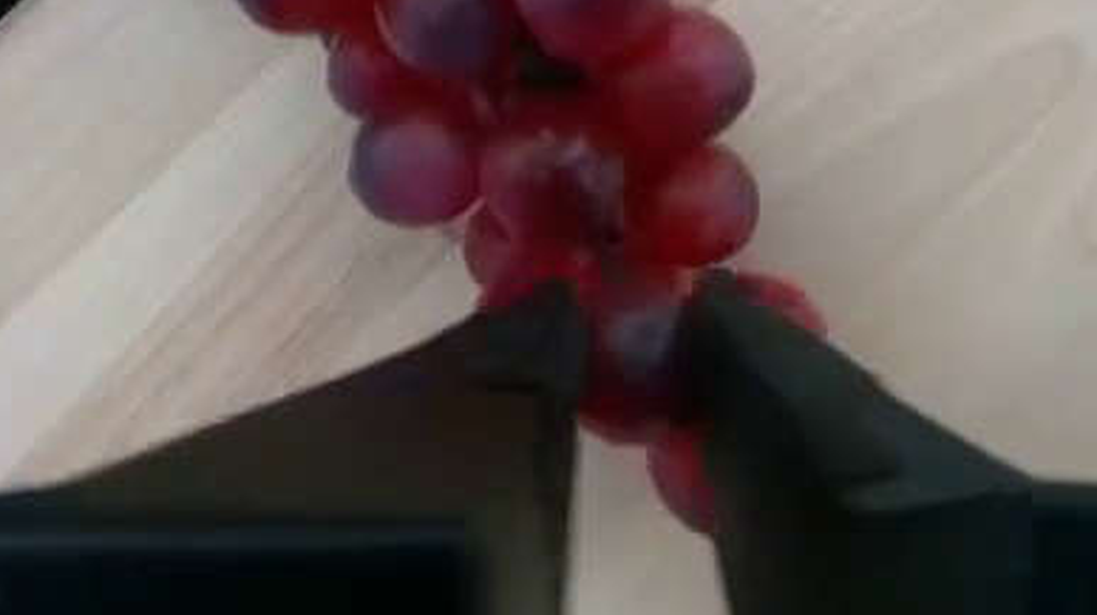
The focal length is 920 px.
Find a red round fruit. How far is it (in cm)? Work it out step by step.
Location: (693, 194)
Edge pixels: (628, 230), (754, 190)
Size in pixels = sqrt((754 - 628)^2 + (230 - 190)^2) = 132 px
Physical size: about 1.8 cm
Depth = focal length * physical size / size in pixels = 920 * 1.8 / 132 = 12.5 cm
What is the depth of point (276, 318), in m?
0.155
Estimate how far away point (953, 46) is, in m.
0.141
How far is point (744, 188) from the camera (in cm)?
12.3
